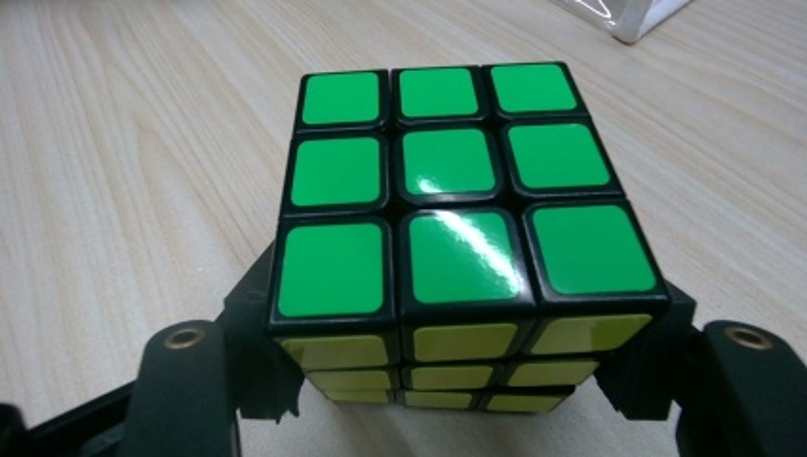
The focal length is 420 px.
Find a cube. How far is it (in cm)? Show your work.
Pixel: (467, 280)
Endpoints: (276, 238), (644, 238)
Size in pixels = 644 - 276 = 368 px
Physical size ~ 5.6 cm
Distance = focal length * physical size / size in pixels = 420 * 5.6 / 368 = 6.4 cm
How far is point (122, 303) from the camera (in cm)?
12.2
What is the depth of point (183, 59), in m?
0.184
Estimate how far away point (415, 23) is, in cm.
19.2
